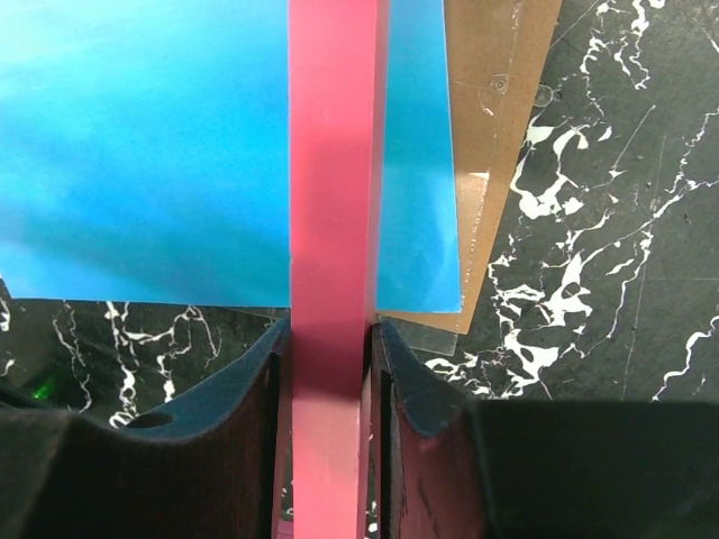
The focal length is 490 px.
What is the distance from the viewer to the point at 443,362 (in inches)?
10.31

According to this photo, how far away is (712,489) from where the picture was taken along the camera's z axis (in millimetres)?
30

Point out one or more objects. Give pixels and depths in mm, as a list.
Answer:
- brown cardboard backing board [506, 101]: 184 mm

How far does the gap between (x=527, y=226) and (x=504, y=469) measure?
0.192 m

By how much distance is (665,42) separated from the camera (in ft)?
0.538

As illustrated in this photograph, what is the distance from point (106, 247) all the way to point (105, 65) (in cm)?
10.5

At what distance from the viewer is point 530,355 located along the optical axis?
0.245 metres

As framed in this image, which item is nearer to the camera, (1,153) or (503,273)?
(503,273)

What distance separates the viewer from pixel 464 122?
7.53 inches

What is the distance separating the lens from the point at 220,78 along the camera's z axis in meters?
0.210

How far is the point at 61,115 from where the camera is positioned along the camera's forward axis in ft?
0.794

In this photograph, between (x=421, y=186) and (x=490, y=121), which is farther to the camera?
(x=421, y=186)

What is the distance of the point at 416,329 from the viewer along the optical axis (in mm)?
252

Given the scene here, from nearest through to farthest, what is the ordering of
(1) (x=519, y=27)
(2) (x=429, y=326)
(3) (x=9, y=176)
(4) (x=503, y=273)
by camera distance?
(1) (x=519, y=27)
(4) (x=503, y=273)
(2) (x=429, y=326)
(3) (x=9, y=176)

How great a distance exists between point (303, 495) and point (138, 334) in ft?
0.725

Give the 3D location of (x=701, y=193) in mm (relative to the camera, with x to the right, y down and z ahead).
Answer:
(131, -29, 185)

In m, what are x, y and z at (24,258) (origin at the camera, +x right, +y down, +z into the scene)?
(-0.213, -0.007, 0.307)

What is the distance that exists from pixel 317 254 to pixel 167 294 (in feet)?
0.645
